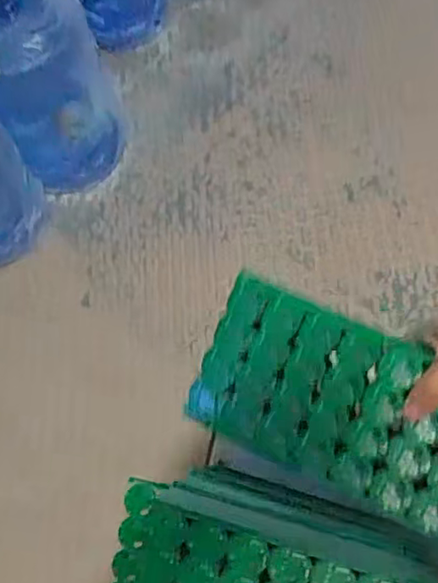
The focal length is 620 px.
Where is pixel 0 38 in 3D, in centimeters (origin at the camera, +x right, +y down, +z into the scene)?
(-37.8, -43.4, 113.2)

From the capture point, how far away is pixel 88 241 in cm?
138.2

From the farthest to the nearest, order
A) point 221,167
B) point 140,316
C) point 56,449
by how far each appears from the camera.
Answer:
point 221,167
point 140,316
point 56,449

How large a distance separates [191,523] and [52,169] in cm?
104.1

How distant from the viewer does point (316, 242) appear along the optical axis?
131.3cm

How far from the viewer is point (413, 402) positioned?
1.533 feet

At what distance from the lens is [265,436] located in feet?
1.677

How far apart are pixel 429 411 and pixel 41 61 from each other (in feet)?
3.181

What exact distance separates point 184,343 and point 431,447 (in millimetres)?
831

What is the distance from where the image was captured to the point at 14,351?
122.4 cm

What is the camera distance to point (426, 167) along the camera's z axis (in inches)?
60.35

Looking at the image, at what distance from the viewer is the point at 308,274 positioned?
1283 mm

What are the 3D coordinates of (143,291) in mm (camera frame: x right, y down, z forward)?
(-157, 1, 1305)

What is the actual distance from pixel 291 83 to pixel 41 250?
27.68 inches

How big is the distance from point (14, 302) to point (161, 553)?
91.0 cm

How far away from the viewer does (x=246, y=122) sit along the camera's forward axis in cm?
152.8

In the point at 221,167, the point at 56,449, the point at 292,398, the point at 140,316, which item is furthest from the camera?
the point at 221,167

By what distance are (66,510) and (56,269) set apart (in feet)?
1.643

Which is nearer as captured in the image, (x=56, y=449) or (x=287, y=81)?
(x=56, y=449)

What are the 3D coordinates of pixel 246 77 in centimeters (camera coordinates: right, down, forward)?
(6.5, -51.1, 156.9)

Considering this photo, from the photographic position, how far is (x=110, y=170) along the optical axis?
1434 mm

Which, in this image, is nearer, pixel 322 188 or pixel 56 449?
pixel 56 449

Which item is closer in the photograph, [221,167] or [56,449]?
[56,449]
